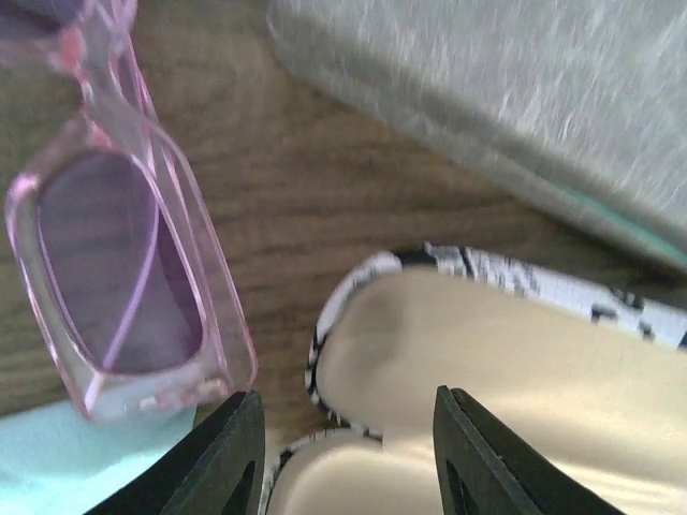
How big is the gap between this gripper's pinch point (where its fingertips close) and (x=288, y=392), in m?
0.032

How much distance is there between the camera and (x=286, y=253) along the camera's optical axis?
12.2 cm

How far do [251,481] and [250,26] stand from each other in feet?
0.388

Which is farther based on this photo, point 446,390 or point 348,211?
point 348,211

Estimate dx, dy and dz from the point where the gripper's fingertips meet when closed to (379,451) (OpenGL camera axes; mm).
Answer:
(8, -19, -24)

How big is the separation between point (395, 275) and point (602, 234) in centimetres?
6.9

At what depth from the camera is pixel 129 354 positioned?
0.114 metres

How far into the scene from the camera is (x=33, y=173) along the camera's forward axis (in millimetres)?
111

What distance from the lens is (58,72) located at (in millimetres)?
112

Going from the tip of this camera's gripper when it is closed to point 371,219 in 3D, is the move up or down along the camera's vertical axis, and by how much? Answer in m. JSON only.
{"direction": "up", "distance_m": 0.047}

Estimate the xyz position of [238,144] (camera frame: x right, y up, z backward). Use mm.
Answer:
(-31, 33, -120)

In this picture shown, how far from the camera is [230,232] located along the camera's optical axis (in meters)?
0.119

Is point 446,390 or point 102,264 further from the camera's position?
point 102,264

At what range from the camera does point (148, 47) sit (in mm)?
116

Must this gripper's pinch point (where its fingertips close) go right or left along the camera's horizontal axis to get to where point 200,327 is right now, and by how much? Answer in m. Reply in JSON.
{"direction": "left", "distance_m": 0.042}

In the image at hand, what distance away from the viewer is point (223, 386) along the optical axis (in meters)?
0.117

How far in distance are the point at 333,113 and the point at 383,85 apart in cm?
2.6

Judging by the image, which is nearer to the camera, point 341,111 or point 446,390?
point 446,390

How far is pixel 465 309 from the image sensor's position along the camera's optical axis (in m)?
0.116

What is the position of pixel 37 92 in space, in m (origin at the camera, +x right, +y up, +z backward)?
(-0.083, 0.045, -0.112)

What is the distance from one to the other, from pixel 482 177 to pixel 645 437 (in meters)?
0.098

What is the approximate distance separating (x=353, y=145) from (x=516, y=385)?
85mm

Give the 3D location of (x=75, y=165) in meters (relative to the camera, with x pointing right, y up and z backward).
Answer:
(-0.074, 0.026, -0.113)

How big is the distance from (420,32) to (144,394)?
10.8 centimetres

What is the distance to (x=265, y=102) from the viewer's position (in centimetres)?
12.1
